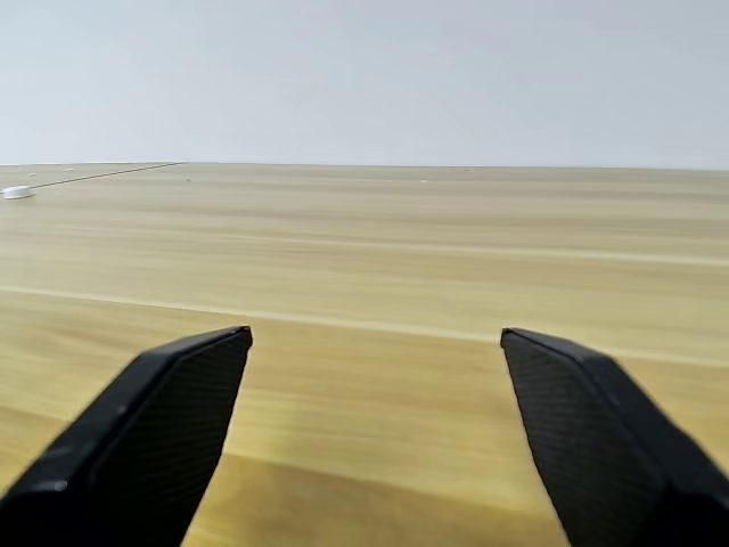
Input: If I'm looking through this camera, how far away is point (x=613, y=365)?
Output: approximately 66 millimetres
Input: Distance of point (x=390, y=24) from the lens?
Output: approximately 489 millimetres
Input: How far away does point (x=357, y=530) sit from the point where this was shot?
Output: approximately 96 millimetres
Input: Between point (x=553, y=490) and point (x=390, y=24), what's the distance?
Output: approximately 596 millimetres
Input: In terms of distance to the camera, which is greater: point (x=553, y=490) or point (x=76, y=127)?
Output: point (x=76, y=127)
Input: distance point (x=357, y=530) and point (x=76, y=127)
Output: approximately 900 millimetres
